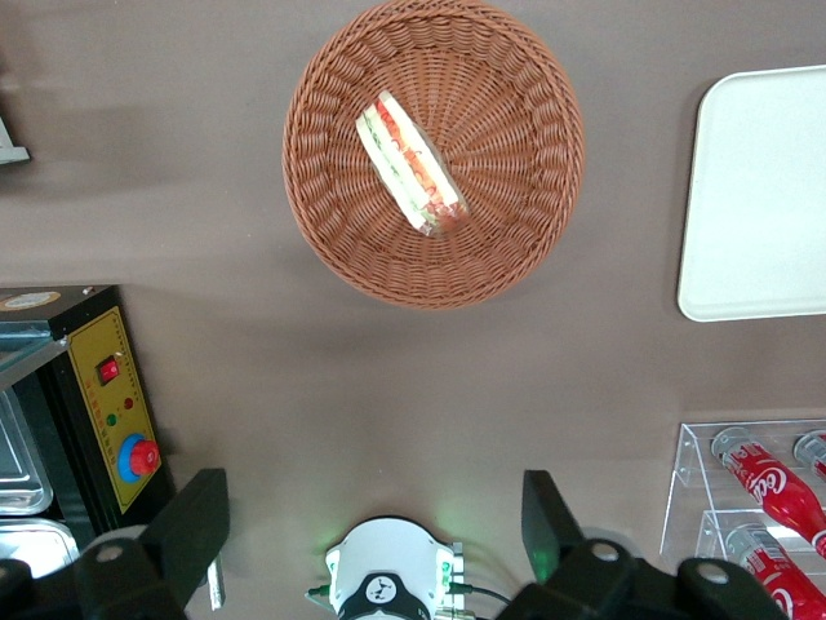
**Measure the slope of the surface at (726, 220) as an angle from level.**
0 degrees

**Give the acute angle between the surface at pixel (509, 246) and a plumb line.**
37 degrees

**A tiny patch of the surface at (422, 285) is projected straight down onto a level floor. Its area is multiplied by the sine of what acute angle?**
35 degrees

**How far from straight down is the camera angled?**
21 degrees

